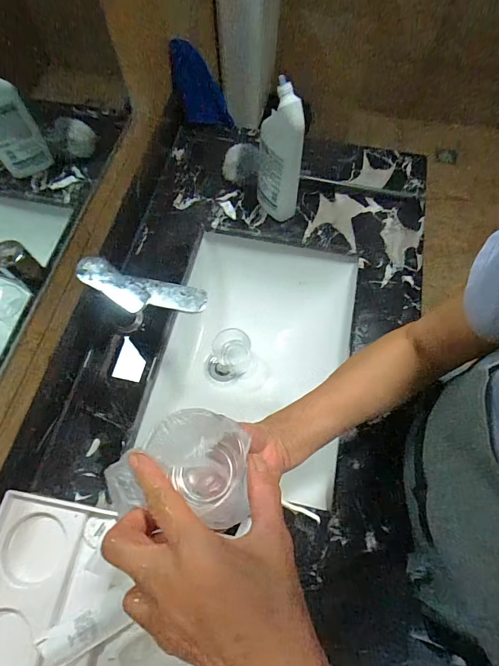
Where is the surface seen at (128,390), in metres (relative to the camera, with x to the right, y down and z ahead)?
(-0.188, 0.089, 0.577)

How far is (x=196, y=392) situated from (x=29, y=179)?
1.711 ft

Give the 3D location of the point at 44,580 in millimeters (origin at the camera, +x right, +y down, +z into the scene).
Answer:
(-245, 295, 440)

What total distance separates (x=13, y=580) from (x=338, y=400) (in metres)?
0.440

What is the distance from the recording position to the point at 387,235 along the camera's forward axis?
67.4 centimetres

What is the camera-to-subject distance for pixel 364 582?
1.540 feet

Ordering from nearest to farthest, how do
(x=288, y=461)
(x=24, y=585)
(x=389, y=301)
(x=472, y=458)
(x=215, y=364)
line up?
(x=472, y=458)
(x=288, y=461)
(x=24, y=585)
(x=389, y=301)
(x=215, y=364)

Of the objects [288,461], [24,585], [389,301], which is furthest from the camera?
[389,301]

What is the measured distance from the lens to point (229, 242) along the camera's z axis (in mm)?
673

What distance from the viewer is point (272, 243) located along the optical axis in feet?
2.218

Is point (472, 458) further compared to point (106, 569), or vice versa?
point (106, 569)

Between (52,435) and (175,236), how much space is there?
0.382 m

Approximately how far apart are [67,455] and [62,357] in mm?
141

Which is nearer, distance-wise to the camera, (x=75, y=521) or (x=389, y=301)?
(x=75, y=521)

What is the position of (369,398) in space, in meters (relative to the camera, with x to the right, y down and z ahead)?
(0.132, 0.073, 0.409)

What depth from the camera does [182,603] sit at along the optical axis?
0.668 feet

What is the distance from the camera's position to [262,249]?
68.0cm

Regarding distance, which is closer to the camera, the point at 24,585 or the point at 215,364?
the point at 24,585

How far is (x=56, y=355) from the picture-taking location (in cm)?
54.4

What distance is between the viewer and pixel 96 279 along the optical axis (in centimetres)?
46.3

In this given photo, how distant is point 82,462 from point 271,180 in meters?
0.523

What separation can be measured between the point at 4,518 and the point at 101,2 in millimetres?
700

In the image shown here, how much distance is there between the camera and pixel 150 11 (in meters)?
0.507
